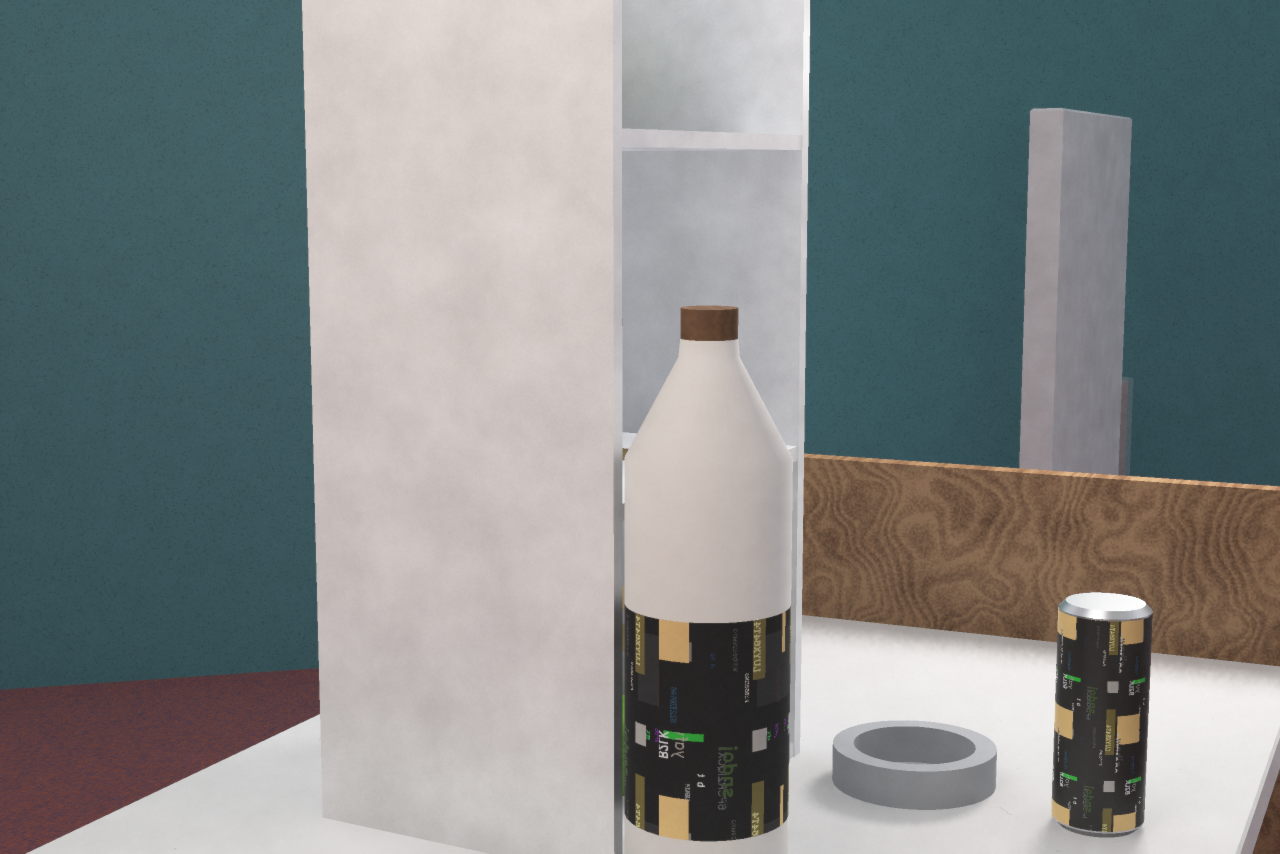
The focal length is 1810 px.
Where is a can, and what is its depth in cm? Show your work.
Pixel: (1101, 714)
Edge pixels: (1096, 836), (1106, 593)
Apparent size = sqrt((1106 - 1096)**2 + (836 - 593)**2) = 243 px
Actual size ~ 13.9 cm
Distance = focal length * actual size / apparent size = 1810 * 13.9 / 243 = 103.5 cm
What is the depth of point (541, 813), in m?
1.001
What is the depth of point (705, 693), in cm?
92.1
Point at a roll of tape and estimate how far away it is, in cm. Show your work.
Pixel: (914, 779)
Edge pixels: (832, 761), (996, 768)
Apparent size = sqrt((996 - 832)**2 + (768 - 761)**2) = 164 px
Actual size ~ 10.0 cm
Distance = focal length * actual size / apparent size = 1810 * 10.0 / 164 = 110.4 cm
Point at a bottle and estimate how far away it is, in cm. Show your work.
Pixel: (707, 608)
Edge pixels: (625, 580), (790, 580)
Apparent size = 790 - 625 = 165 px
Actual size ~ 8.5 cm
Distance = focal length * actual size / apparent size = 1810 * 8.5 / 165 = 93.2 cm
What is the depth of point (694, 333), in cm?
92.6
